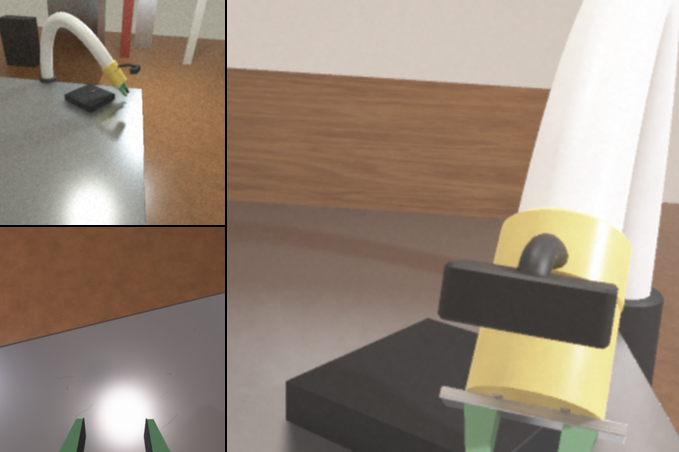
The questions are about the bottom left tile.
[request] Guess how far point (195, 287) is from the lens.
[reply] Estimated at 32.9 in.
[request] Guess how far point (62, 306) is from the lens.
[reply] Estimated at 32.0 in.
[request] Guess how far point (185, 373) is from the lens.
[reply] Estimated at 5.5 in.
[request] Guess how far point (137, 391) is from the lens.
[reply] Estimated at 5.4 in.
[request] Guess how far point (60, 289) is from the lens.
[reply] Estimated at 32.6 in.
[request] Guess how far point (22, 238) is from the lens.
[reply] Estimated at 34.6 in.
